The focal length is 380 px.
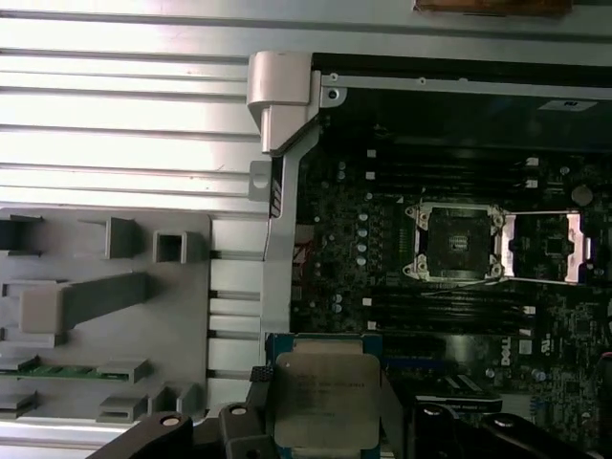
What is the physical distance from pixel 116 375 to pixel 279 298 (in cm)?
23.7

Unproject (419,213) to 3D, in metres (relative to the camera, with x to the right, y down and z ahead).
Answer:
(0.108, -0.018, 0.356)

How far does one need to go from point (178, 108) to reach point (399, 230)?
0.253 metres

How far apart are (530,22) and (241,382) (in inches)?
18.41

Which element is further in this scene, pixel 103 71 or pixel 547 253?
pixel 103 71

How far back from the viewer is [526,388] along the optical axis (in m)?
0.353

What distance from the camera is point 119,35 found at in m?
0.389

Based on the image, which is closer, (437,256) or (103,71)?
(437,256)

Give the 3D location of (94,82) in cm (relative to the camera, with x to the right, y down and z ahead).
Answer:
(-21.7, -15.6, 38.8)

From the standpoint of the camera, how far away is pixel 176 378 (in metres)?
0.372

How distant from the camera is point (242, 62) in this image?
38.6cm

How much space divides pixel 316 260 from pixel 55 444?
0.321 m

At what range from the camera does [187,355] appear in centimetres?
37.3

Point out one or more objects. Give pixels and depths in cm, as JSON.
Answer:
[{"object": "socket", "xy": [451, 242], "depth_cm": 35.5}]

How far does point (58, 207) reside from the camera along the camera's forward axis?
0.386 meters

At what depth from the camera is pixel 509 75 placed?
210 mm

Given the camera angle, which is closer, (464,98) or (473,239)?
(464,98)

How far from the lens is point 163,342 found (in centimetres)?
37.3
